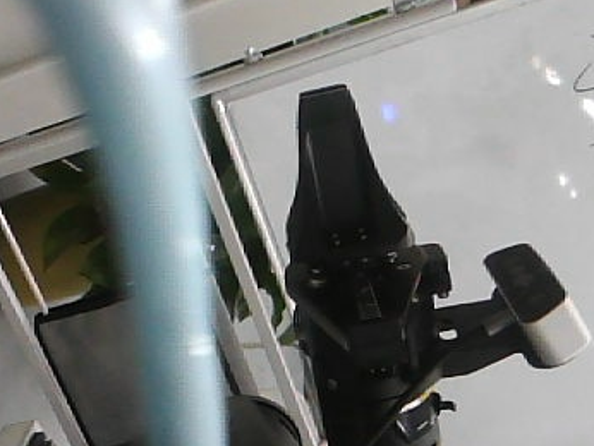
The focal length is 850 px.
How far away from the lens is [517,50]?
1033 mm

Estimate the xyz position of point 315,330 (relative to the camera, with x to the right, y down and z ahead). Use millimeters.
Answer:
(8, 50, 397)

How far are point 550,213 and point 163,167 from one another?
1.08 metres

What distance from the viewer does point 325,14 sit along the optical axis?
3.960 feet

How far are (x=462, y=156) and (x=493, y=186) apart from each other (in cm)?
5.4

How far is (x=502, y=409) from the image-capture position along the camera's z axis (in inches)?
46.06

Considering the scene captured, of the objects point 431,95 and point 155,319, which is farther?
point 431,95

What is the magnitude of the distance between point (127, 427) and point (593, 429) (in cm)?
61.4

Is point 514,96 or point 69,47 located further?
point 514,96

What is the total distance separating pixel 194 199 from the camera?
0.211ft

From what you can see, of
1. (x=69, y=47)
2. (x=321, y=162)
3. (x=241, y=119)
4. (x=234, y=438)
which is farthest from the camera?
(x=241, y=119)

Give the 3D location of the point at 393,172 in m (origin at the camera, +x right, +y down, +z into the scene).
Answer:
(0.119, -0.063, 1.083)

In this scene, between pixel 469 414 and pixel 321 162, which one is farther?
pixel 469 414

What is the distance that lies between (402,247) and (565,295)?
73mm

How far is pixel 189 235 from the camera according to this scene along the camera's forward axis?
0.06 m

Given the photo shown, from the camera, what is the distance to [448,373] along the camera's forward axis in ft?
1.34

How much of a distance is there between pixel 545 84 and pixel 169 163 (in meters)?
1.04

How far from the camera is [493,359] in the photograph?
0.41m

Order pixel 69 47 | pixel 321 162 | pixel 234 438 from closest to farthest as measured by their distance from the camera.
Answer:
1. pixel 69 47
2. pixel 234 438
3. pixel 321 162

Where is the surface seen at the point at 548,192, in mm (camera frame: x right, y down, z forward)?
(303, -36, 1086)

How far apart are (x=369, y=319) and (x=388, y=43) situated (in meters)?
0.68

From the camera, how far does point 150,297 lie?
0.06 m

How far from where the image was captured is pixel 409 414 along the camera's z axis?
0.41 meters
